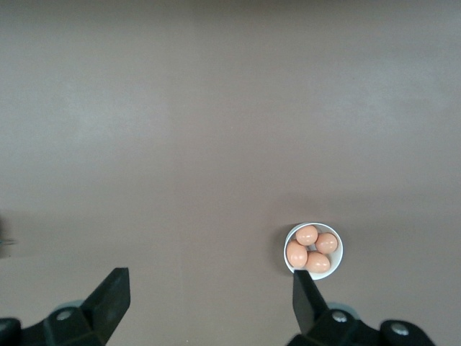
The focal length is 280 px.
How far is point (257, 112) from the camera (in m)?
0.569
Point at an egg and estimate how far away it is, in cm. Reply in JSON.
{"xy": [297, 252], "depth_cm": 55.8}
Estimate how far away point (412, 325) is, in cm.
9.7
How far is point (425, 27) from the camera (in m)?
0.555
